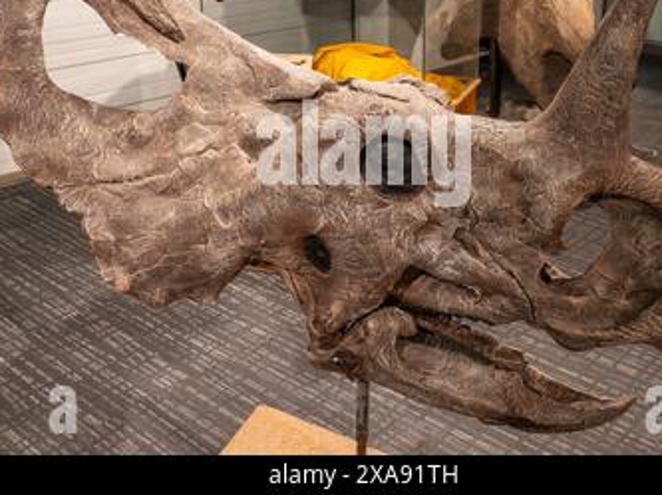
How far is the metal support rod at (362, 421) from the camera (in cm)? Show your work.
Opposite edges: (363, 379), (361, 455)
True span ~ 18.7 cm
Span in pixels = sqrt((363 - 361)**2 + (455 - 379)**2) = 76 px
Focal length ~ 870 px
Distance = focal length * true span / span in pixels = 870 * 18.7 / 76 = 214.1 cm
